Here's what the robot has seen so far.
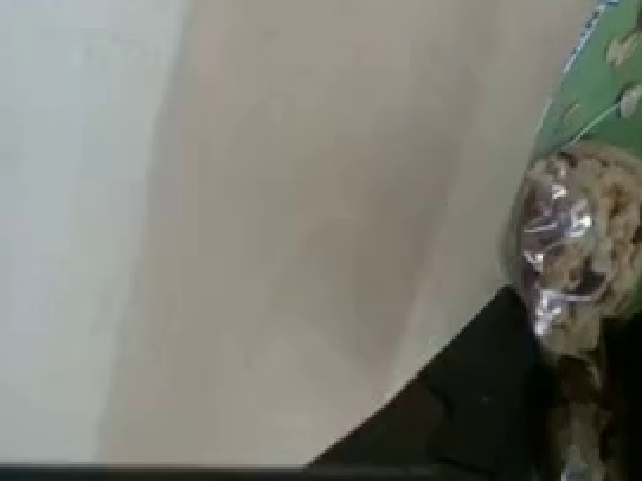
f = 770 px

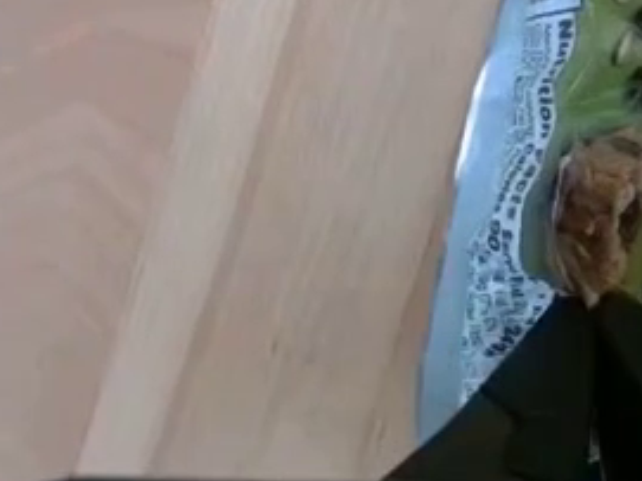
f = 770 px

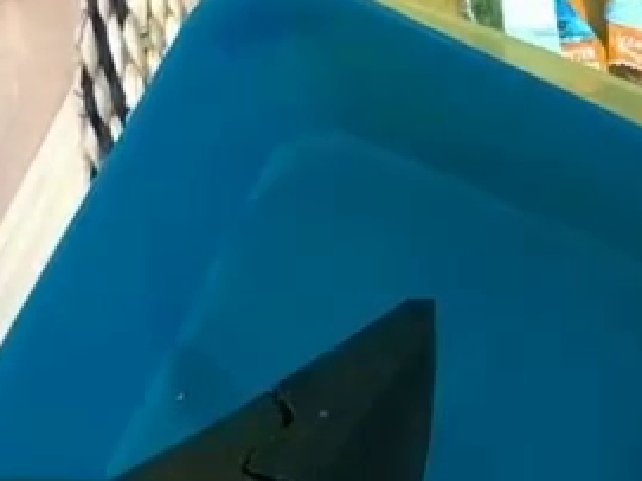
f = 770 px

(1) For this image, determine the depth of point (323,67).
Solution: 18.1 cm.
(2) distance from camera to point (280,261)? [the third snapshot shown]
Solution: 20.7 cm.
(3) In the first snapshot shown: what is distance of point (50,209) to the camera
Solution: 14.3 cm.
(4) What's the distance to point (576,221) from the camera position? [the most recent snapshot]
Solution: 20.0 cm.
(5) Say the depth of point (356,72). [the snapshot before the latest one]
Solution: 12.8 cm.
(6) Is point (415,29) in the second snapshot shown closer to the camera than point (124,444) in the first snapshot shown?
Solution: Yes.
